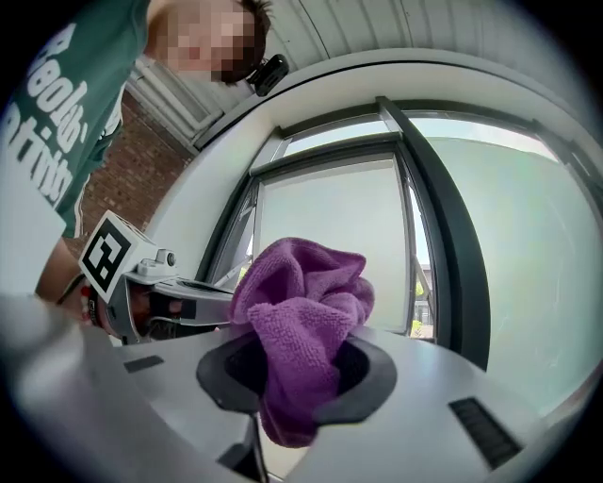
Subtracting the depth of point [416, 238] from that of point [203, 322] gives -0.32 m.
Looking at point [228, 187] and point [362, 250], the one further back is point [228, 187].
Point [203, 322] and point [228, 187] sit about 0.79 m from each other.
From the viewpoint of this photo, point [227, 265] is 0.66 m away.
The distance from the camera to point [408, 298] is 0.42 m.
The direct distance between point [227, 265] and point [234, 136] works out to 0.77 m.
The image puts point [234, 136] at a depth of 0.70 m.
